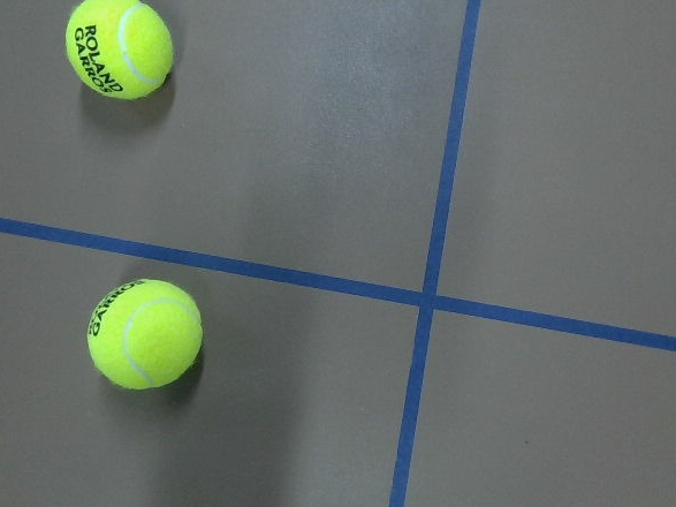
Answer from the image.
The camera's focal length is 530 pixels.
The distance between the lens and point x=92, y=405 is 36.6 centimeters.
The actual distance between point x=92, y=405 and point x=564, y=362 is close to 33.1 centimeters.
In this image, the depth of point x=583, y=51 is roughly 40.6 centimeters.
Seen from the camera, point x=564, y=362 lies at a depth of 37.8 centimeters.
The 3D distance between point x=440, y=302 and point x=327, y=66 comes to 19.5 centimeters.
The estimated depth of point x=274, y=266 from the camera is 38.0 centimeters.
